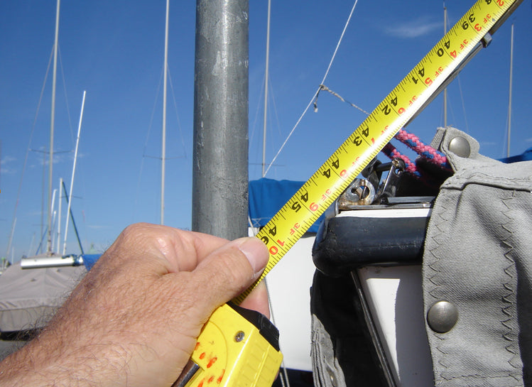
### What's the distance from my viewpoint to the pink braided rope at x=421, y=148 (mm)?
Its depth is about 351 mm.

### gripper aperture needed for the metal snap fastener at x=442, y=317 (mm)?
Approximately 15 mm.

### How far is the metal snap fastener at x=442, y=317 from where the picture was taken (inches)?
Close to 11.0 in.

